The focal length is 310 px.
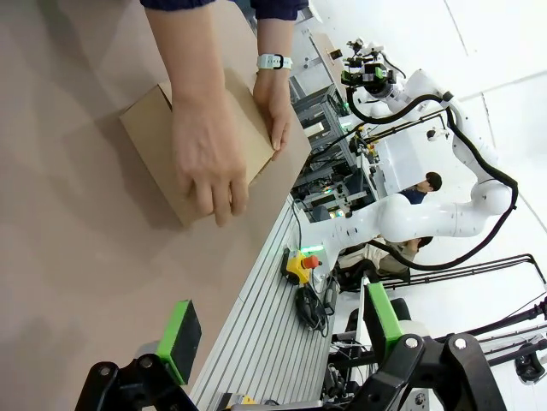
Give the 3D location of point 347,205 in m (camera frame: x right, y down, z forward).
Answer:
(0.673, -0.046, 2.797)

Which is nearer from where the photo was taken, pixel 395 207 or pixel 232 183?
pixel 232 183

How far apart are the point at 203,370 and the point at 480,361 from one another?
57.5 centimetres

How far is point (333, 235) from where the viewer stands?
987 mm

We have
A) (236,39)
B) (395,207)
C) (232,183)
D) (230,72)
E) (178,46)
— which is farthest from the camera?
(395,207)

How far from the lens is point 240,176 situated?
377 mm

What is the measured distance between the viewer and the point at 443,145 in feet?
11.912

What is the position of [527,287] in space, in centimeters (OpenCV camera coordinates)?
(228.3, 69.4, 205.3)

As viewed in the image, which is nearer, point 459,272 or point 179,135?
point 179,135

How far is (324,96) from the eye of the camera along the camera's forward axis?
2.539 metres

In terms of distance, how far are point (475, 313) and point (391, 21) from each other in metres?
3.456

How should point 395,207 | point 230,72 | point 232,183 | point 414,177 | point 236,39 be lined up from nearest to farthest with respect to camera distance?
point 232,183
point 230,72
point 236,39
point 395,207
point 414,177

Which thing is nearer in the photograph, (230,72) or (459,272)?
(230,72)

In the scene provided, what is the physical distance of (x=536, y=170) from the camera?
10.298 feet

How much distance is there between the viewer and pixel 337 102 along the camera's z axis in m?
2.673

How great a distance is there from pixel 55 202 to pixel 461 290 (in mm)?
2981

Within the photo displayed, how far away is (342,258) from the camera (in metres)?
2.715

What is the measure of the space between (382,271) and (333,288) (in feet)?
5.590

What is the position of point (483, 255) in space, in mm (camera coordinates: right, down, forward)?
(2172, 472, 2685)

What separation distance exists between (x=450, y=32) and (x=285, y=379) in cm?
418.0

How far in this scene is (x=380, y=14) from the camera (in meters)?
3.216

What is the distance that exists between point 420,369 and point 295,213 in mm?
1015

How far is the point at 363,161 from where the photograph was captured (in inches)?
100.96
